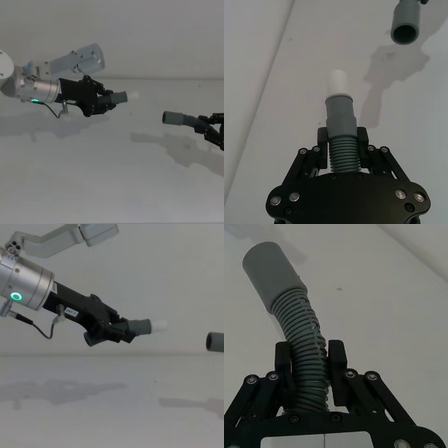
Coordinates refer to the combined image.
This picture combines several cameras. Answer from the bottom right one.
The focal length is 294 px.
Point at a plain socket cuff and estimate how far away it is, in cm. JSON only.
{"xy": [268, 272], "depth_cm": 17.5}
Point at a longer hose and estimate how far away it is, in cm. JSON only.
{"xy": [301, 332], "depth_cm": 16.4}
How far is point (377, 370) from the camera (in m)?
0.271
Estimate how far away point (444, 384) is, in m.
0.268
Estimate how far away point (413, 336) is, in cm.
30.1
